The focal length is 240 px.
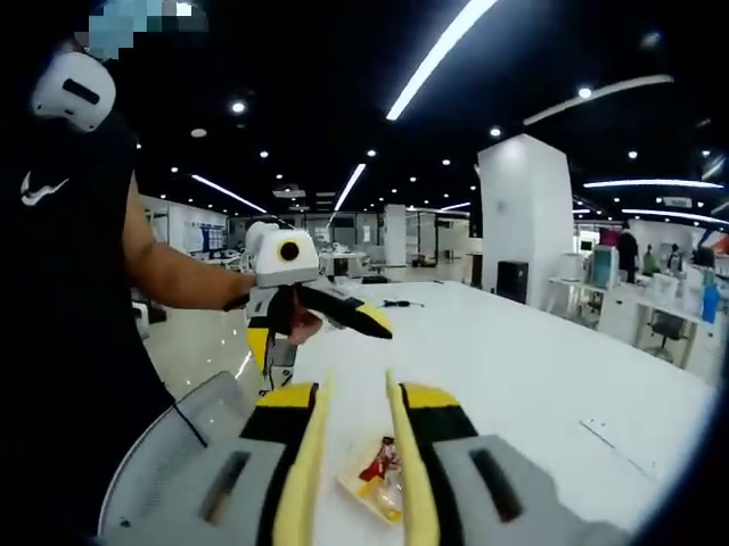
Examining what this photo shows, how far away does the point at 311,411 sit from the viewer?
0.08 metres

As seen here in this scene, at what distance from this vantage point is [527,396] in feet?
1.34

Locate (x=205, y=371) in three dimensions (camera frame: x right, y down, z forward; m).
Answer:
(-1.507, 0.900, 1.867)

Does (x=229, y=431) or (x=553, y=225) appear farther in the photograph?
(x=553, y=225)

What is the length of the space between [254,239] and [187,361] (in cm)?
260.5

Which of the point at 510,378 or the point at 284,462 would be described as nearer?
the point at 284,462

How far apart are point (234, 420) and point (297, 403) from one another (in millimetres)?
313

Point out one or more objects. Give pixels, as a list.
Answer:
- mesh office chair [182,456]
- tray [362,495]

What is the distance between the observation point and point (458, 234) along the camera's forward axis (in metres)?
5.69

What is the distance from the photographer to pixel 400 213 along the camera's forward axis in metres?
5.78

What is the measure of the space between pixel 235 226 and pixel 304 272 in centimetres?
646.6

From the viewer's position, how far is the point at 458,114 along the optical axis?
7.261ft

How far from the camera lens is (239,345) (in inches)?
99.64

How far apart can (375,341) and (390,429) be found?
41.9 cm

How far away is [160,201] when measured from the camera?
13.096 feet

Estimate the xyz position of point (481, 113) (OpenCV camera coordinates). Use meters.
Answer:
(1.454, -1.998, 2.080)

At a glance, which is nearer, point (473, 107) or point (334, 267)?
point (473, 107)

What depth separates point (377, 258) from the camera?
19.865 ft
